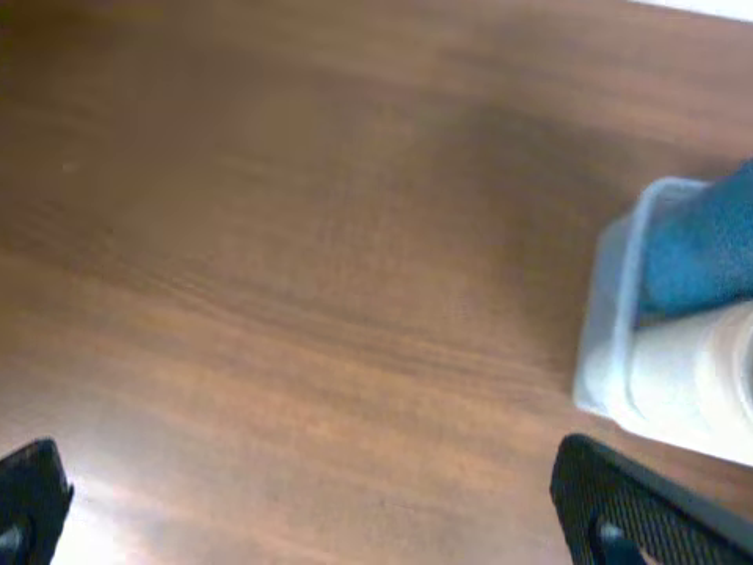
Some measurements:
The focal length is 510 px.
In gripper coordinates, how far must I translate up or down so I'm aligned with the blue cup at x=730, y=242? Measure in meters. down by 0.031 meters
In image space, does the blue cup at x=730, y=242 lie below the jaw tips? no
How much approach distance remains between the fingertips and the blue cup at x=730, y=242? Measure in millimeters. roughly 194 millimeters
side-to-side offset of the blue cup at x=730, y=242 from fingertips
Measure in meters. right by 0.233 meters
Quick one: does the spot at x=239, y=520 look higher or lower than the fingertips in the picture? lower
